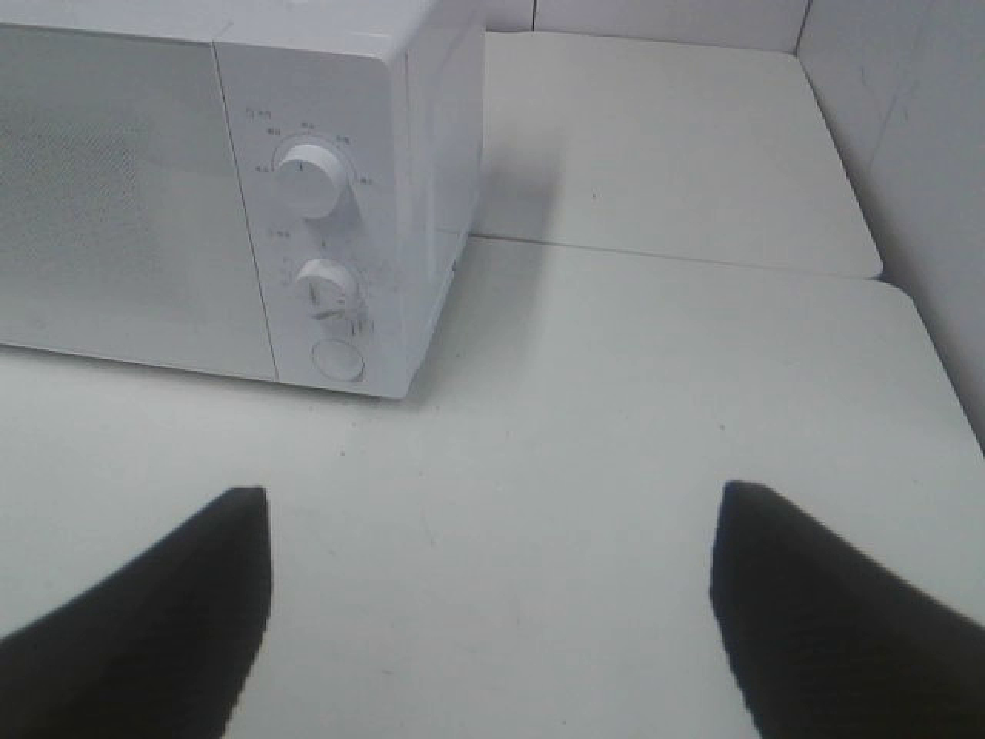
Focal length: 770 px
> If the camera were level and pointing due south, would the timer knob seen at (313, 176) be toward the east or west?
east
> Turning the photo upside down by flipping it top to bottom, on which side would the timer knob appear, left or right?
left
